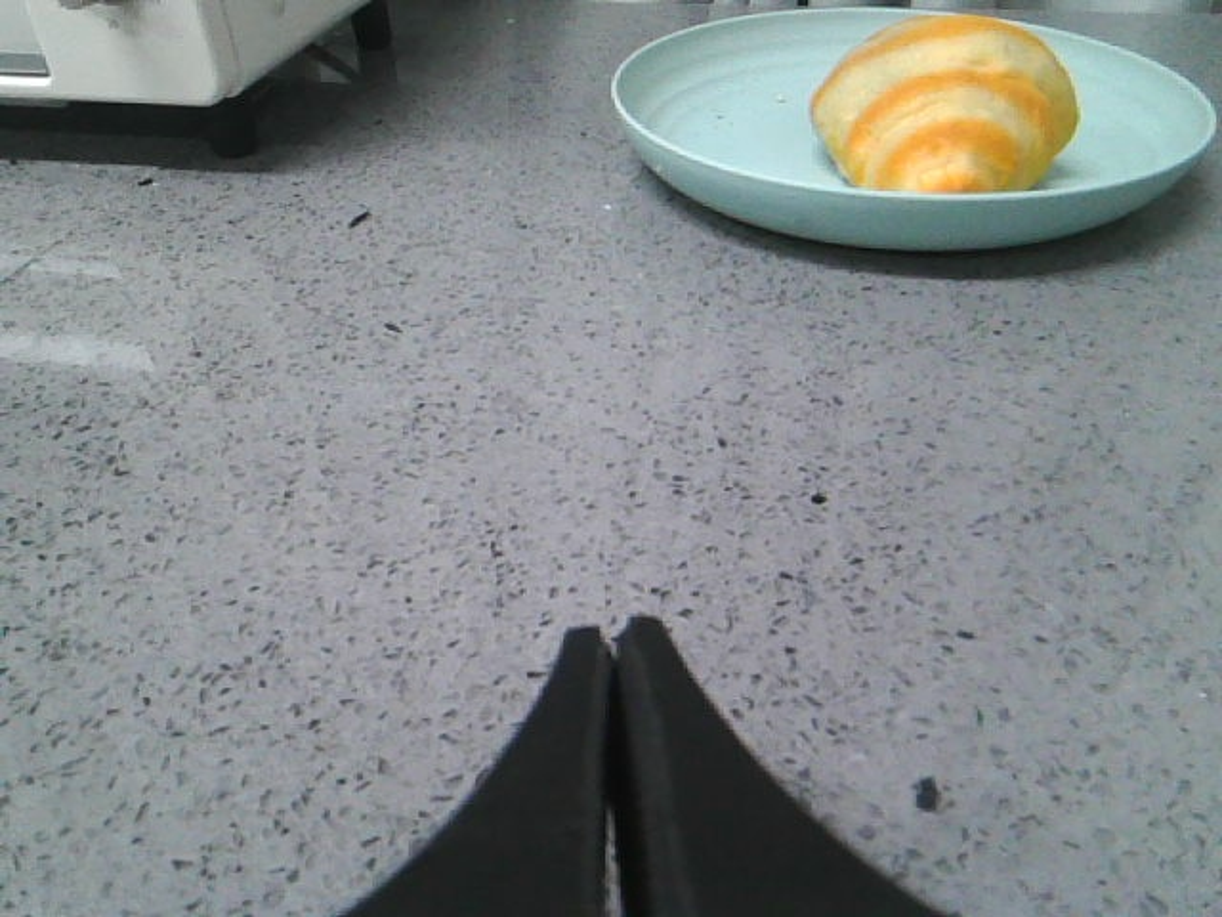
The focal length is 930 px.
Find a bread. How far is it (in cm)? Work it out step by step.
Position in the image: (946, 100)
Endpoints: (810, 105), (1077, 105)
Span in pixels = 1077 - 810 = 267 px
True span ≈ 8.5 cm
Distance from the camera = focal length * true span / span in pixels = 930 * 8.5 / 267 = 29.6 cm
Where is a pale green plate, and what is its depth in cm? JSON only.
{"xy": [743, 106], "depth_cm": 38.8}
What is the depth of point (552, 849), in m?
0.07
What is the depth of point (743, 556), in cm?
19.0
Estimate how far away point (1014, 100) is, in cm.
28.9
